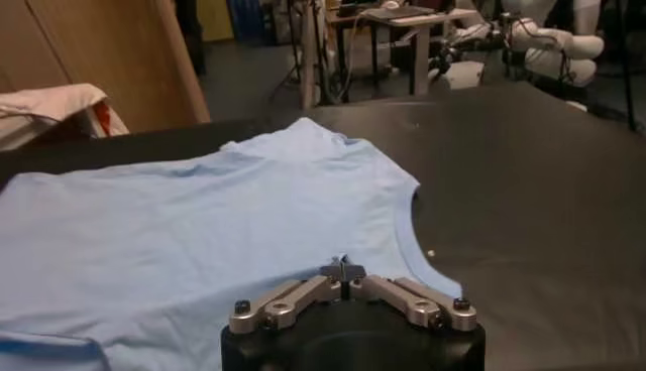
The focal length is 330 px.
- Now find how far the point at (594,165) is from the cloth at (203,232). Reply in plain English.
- About 0.445 m apart.
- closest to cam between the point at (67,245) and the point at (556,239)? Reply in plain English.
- The point at (556,239), I think.
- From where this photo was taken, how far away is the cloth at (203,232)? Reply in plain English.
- Approximately 0.355 m.
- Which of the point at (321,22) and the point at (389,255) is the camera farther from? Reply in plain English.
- The point at (321,22) is farther.
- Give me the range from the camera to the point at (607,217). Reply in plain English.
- 0.306 m or so.
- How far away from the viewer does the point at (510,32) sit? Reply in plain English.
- Close to 1.244 m.
